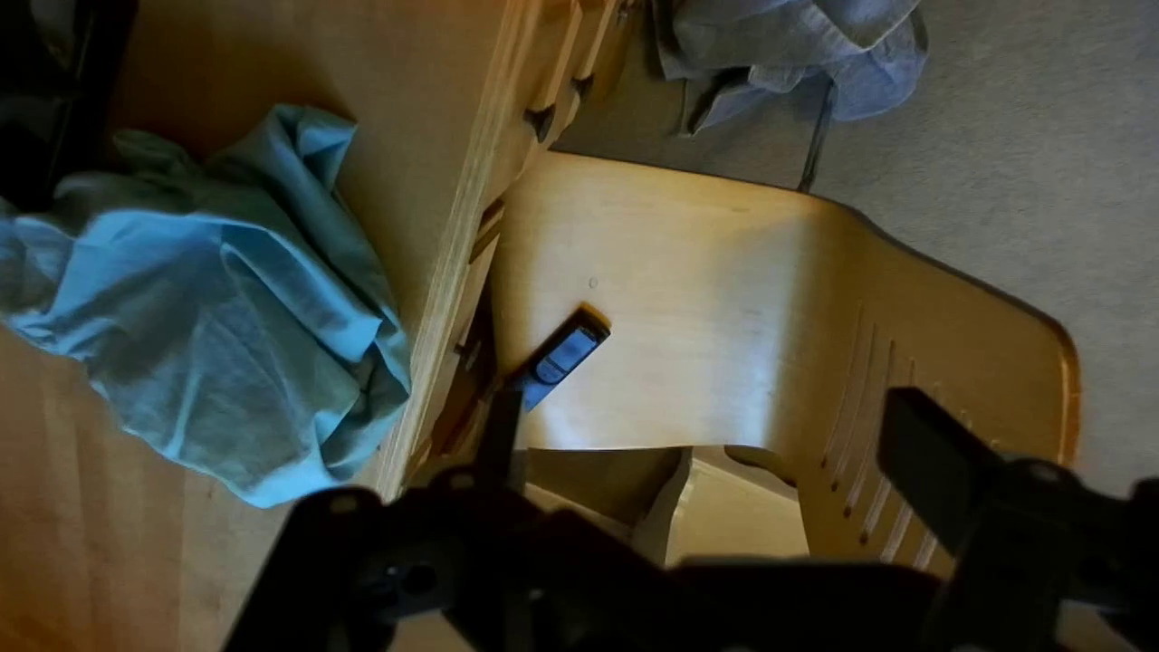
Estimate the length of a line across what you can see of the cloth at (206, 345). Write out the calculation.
Real size ≈ 24.4 cm
Endpoints: (156, 137), (244, 499)
Apparent size = √((244 − 156)² + (499 − 137)²) = 373 px
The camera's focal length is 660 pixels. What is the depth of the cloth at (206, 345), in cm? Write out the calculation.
Distance from the camera = focal length × real size / apparent size = 660 × 24.4 / 373 = 43.2 cm
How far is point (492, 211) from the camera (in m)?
0.522
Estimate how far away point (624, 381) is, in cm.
88.8
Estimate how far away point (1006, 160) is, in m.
1.022
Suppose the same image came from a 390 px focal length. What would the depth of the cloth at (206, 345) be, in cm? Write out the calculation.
Distance from the camera = focal length × real size / apparent size = 390 × 24.4 / 373 = 25.5 cm
